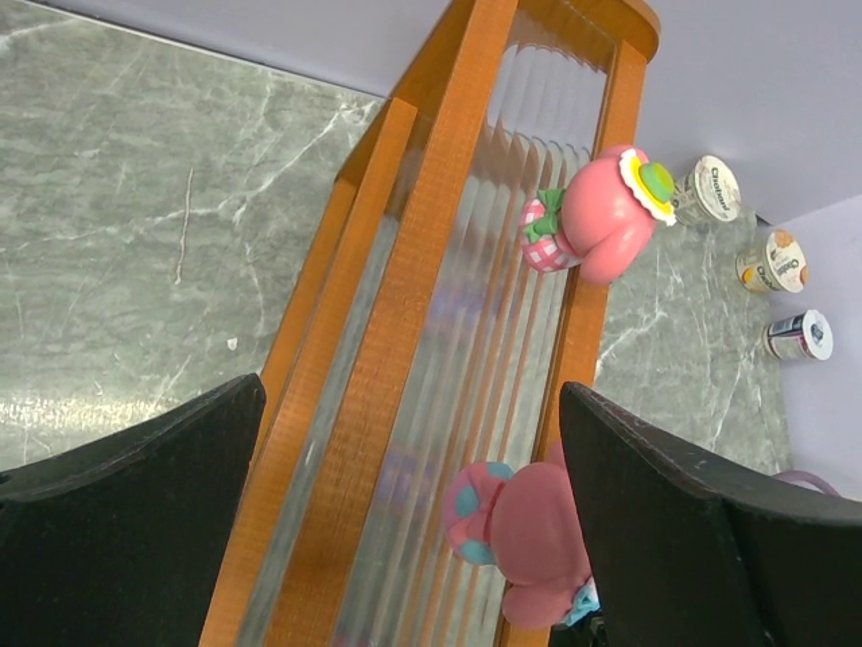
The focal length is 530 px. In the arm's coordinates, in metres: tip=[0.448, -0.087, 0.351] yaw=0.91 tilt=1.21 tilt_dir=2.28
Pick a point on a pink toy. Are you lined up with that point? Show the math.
Pink toy: pixel (594, 225)
Spot straight below the gripper: (362, 404)
Offset right in the image ≈ 0.072 m
Offset up in the image ≈ 0.066 m
Image right, in the arm's axes = (cos(yaw), sin(yaw)) = (cos(0.91), sin(0.91)) = (0.614, 0.790)
Image up, in the arm's axes = (-sin(yaw), cos(yaw)) = (-0.790, 0.614)
Move = offset right × image right + offset up × image up = 0.072 × (0.614, 0.790) + 0.066 × (-0.790, 0.614) = (-0.008, 0.097) m
Goal = tip + move = (0.448, -0.087) + (-0.008, 0.097) = (0.440, 0.010) m
Length of the move = √((-0.008)² + 0.097²) = 0.097 m
Lined up (within 0.02 m)? 0.097 ≥ 0.02, so no
